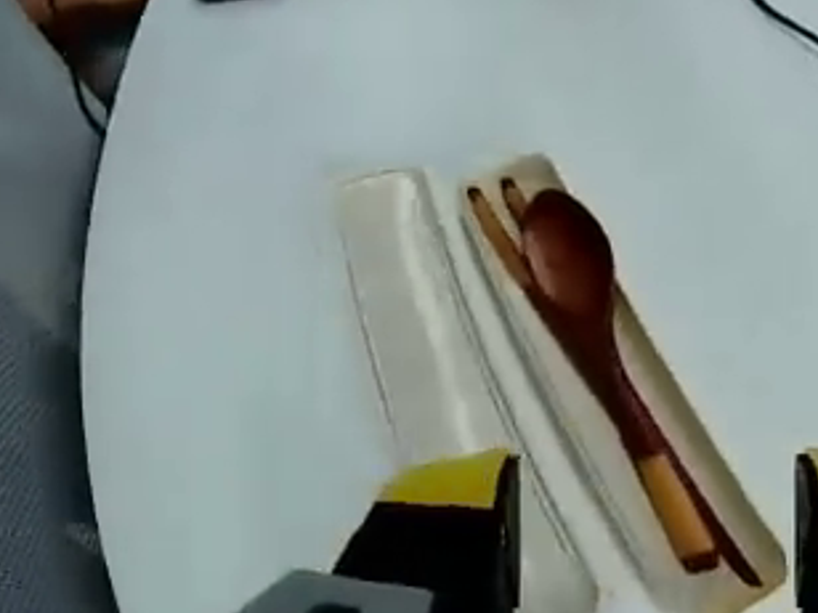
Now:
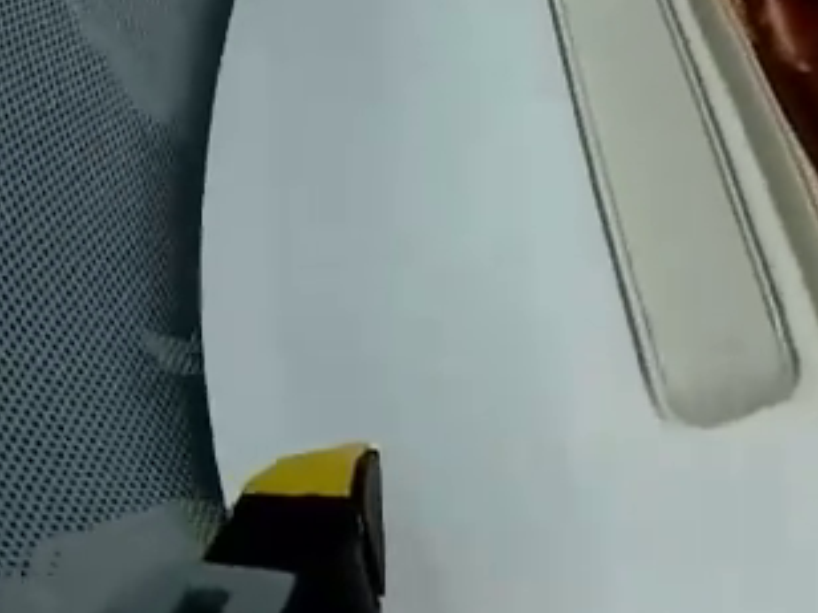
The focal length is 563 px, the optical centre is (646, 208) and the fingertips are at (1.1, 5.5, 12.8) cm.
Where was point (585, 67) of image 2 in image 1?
[371, 332]
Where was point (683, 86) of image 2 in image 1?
[462, 341]
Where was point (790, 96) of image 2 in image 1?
[564, 338]
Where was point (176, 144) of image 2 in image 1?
[59, 348]
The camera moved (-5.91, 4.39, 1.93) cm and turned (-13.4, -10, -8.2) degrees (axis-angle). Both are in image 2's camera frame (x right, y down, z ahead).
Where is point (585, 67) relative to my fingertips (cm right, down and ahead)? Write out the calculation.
In image 1: (371, 332)
Lens distortion: too large to triangulate
Estimated depth ≈ 23.4 cm
Right of the camera ≈ -2.6 cm
Down from the camera ≈ -6.0 cm
Offset = (right, down, depth) - fingertips = (-2.6, -6.0, 23.4) - (1.1, 5.5, 12.8) = (-3.7, -11.5, 10.6) cm
Would the fingertips close on that exact spot? no
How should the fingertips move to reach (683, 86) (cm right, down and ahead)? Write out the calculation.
In image 1: (462, 341)
Lens distortion: too large to triangulate
Estimated depth ≈ 24.0 cm
Right of the camera = (x - centre x) · depth / focal length = (683 - 646) · 24.0 / 563 = 1.6 cm
Down from the camera = (y - centre y) · depth / focal length = (86 - 208) · 24.0 / 563 = -5.2 cm
Offset = (right, down, depth) - fingertips = (1.6, -5.2, 24.0) - (1.1, 5.5, 12.8) = (0.5, -10.7, 11.2) cm
Would the fingertips close on that exact spot? no
